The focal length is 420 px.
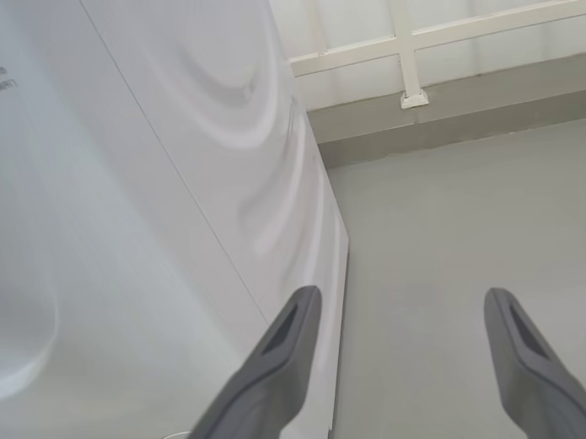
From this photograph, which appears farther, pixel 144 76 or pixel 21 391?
pixel 21 391

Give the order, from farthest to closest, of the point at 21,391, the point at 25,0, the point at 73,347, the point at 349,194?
the point at 349,194 > the point at 21,391 > the point at 73,347 > the point at 25,0

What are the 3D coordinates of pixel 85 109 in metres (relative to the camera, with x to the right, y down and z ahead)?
(-0.106, -0.056, 0.252)

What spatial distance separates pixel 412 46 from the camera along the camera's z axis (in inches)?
41.43

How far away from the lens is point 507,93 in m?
1.012

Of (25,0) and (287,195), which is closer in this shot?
(25,0)

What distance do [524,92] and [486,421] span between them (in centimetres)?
87.0

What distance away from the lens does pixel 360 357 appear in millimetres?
587

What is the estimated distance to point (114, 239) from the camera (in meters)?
0.289

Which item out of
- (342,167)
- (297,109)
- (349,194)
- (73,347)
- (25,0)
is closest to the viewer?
(25,0)

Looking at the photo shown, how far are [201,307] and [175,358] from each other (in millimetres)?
67

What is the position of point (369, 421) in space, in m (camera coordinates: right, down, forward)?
(0.093, 0.258, 0.499)

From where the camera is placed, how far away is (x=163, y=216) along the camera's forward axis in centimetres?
29.1

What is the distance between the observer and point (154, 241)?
286 millimetres

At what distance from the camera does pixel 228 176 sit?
1.265ft

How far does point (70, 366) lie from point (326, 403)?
270mm

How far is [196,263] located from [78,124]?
11.1 cm

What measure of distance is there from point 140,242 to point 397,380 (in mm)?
394

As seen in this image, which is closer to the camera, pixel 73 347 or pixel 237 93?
pixel 73 347

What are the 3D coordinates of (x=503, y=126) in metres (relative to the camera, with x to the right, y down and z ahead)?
(0.518, -0.237, 0.975)

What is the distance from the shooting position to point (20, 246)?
32.6cm

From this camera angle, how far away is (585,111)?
2.978 ft

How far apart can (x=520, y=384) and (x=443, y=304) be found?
1.887ft
